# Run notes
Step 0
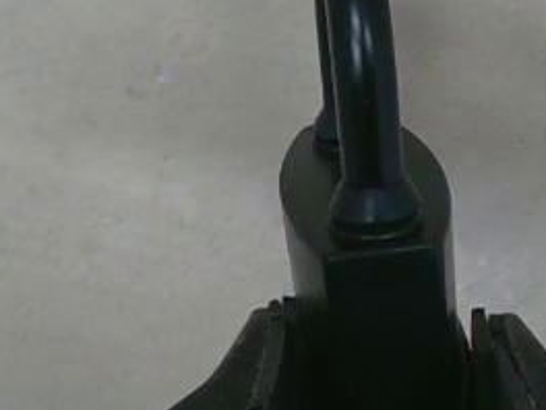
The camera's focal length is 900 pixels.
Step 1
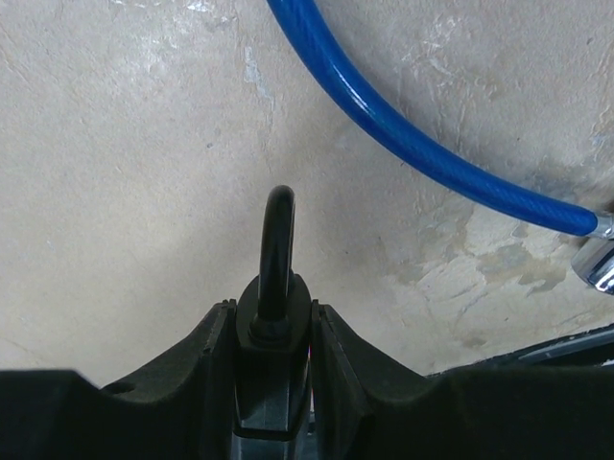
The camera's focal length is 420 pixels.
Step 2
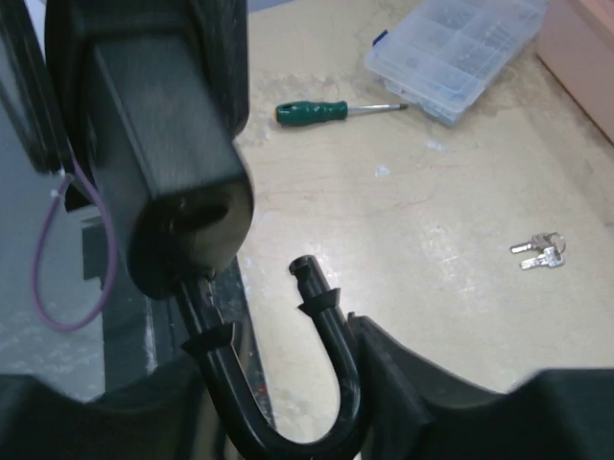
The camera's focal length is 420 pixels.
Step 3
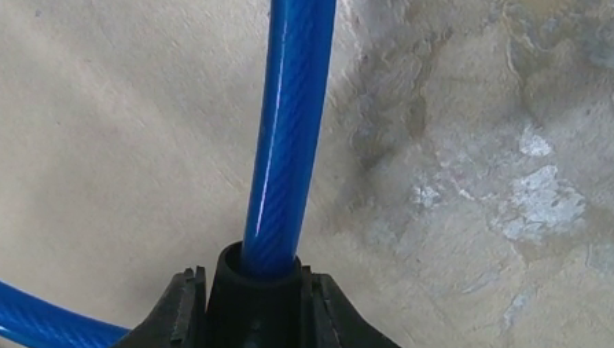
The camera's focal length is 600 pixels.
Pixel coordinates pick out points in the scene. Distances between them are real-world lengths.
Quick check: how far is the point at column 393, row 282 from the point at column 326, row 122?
about 5.9 centimeters
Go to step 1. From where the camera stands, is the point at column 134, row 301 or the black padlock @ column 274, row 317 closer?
the black padlock @ column 274, row 317
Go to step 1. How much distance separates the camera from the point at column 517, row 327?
about 25.2 centimeters
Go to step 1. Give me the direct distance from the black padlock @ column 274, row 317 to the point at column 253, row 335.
about 0.9 centimeters
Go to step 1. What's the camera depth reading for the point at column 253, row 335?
about 12.2 centimeters
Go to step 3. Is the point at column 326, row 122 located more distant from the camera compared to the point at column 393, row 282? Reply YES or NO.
NO
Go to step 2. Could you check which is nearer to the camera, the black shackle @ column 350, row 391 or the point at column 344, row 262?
the black shackle @ column 350, row 391
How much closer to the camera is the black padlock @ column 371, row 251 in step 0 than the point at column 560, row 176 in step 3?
2.8 centimeters
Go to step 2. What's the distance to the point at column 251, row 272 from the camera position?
about 43.2 centimeters
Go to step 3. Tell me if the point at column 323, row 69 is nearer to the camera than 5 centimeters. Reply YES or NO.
NO
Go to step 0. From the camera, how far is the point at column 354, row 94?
about 11.2 centimeters
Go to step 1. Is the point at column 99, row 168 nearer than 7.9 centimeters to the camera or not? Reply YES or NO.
NO
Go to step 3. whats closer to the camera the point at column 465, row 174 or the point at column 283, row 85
the point at column 283, row 85
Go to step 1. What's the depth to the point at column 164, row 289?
about 23.9 centimeters
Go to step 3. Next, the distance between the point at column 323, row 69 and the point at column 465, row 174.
about 5.6 centimeters
